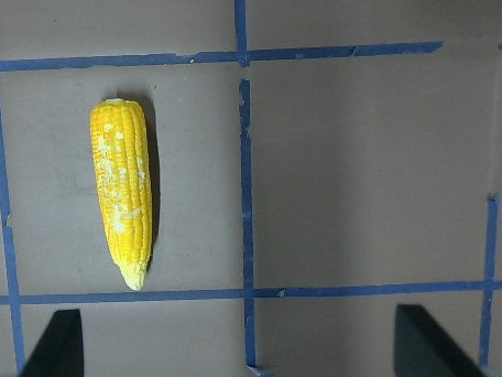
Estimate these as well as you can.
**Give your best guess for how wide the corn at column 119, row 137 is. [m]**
0.048 m or so.

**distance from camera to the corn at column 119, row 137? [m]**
Estimated at 0.444 m.

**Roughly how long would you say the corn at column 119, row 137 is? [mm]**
Best guess, 186 mm.

